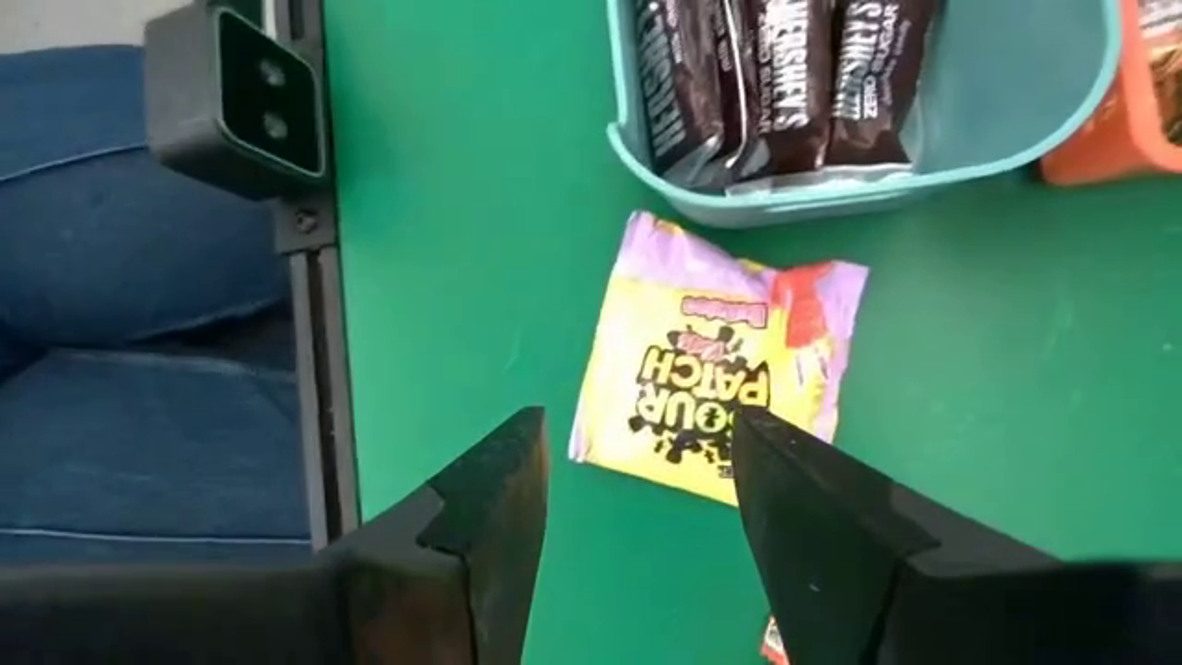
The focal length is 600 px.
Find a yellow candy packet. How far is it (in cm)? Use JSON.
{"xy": [711, 377], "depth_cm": 17.8}
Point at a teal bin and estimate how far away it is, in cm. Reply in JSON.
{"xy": [1035, 137], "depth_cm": 12.5}
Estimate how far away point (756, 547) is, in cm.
9.1
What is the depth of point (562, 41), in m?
0.21
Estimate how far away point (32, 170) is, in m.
0.38
